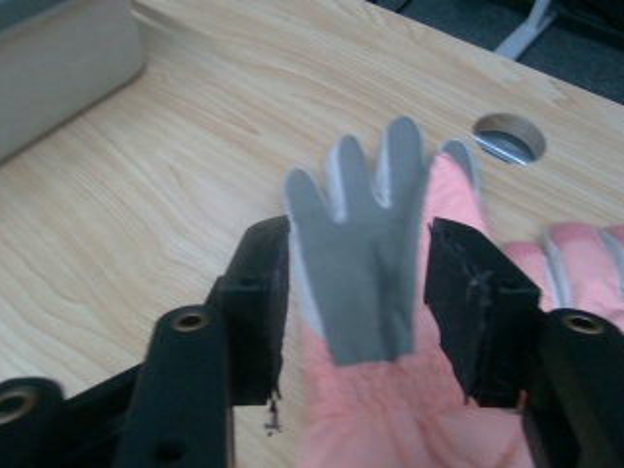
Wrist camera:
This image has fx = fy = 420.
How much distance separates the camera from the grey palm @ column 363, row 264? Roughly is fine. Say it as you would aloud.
Nineteen centimetres

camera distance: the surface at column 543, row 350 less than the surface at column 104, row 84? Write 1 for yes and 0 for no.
1

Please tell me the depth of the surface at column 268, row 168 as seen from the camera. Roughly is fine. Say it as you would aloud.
Twenty-seven centimetres

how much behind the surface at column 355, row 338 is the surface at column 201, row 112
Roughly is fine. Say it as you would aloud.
Thirteen centimetres

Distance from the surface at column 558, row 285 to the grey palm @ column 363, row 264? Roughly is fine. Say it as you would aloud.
Nine centimetres

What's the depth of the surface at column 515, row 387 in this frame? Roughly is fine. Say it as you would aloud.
Eight centimetres

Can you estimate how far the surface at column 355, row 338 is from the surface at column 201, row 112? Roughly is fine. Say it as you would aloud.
Twenty-one centimetres

